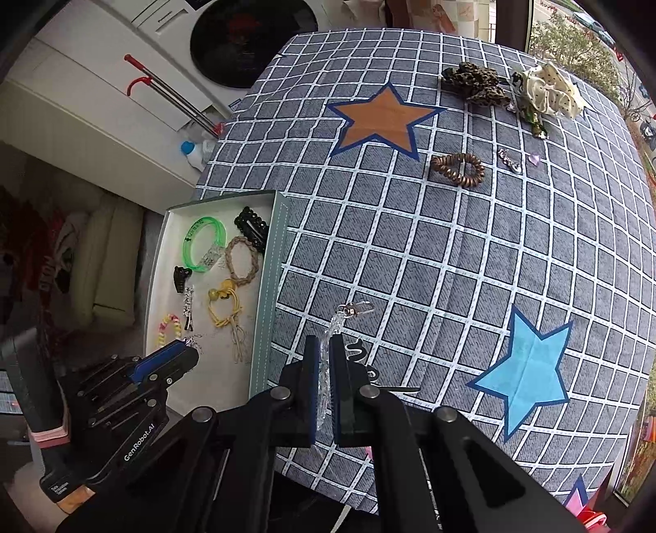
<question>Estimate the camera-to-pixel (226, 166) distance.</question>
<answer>35.0 cm.</answer>
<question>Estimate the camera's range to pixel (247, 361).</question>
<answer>27.4 cm.</answer>
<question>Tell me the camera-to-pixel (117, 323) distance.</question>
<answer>92.4 cm.</answer>
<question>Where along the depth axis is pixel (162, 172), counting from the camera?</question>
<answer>82.7 cm.</answer>
